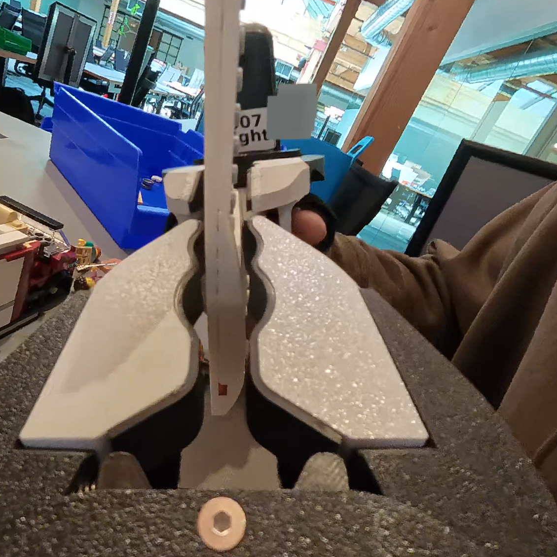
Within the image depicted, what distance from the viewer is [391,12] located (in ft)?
15.55

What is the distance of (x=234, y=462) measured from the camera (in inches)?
8.89

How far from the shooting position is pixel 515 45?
442.6 centimetres

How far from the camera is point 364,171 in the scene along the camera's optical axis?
1.05m

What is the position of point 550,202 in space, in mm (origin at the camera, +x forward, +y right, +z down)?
(359, 219, -65)

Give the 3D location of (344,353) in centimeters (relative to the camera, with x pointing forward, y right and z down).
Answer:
(8.2, 1.2, 1.4)

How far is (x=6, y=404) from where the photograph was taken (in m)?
0.06

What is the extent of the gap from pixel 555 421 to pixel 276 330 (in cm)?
25.3

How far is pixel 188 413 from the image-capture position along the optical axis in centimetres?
7.2

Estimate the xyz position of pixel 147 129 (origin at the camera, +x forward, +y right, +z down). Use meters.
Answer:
(0.594, -0.211, -0.238)

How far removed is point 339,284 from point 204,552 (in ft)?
0.21

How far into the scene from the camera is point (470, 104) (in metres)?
4.96

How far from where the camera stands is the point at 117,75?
3947mm

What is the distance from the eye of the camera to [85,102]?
51.5 centimetres
